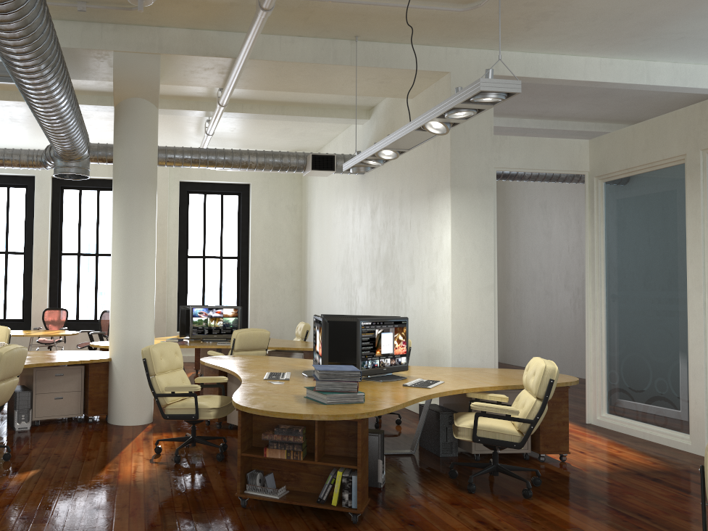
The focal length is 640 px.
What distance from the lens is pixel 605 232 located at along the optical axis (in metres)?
8.34

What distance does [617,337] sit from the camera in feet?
26.6

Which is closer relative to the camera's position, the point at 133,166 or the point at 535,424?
the point at 535,424

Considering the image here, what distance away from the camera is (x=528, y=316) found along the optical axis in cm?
1475

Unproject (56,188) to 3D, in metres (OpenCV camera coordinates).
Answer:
(-6.31, -1.65, 12.89)

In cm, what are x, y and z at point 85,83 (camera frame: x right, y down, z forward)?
(-375, -258, 856)

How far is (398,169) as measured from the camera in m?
9.37

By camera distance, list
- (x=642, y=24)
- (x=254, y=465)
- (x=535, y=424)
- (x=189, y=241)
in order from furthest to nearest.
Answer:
(x=189, y=241)
(x=642, y=24)
(x=535, y=424)
(x=254, y=465)

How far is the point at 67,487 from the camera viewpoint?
4564 mm

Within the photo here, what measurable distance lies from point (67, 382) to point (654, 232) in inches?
260

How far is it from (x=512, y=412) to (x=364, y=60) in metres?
4.41

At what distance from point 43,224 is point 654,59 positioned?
10.9 meters

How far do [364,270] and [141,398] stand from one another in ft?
15.2

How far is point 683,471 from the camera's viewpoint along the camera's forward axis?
6.27 meters

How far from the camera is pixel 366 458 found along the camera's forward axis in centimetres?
445

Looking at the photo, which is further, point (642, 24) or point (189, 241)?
point (189, 241)

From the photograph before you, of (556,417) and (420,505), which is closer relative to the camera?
(420,505)

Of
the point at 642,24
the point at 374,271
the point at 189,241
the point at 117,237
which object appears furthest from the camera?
the point at 189,241

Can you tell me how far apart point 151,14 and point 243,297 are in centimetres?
830

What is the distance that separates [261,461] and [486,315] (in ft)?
13.4

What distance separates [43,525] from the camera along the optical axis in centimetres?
378

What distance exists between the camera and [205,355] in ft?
36.1

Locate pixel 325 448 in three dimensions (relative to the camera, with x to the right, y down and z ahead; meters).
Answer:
(-0.20, 1.28, 4.55)
